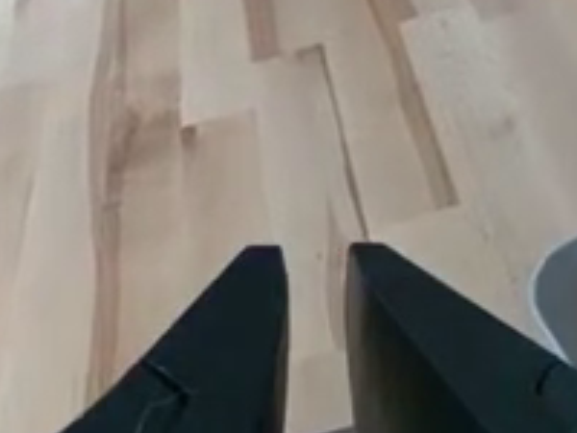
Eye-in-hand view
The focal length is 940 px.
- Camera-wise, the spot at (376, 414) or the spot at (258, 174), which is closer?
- The spot at (376, 414), by the look of it.
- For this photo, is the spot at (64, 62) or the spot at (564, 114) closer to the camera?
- The spot at (564, 114) is closest.
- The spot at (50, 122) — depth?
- It's roughly 56.6 cm from the lens.
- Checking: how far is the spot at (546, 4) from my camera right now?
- The depth is 52.1 cm.
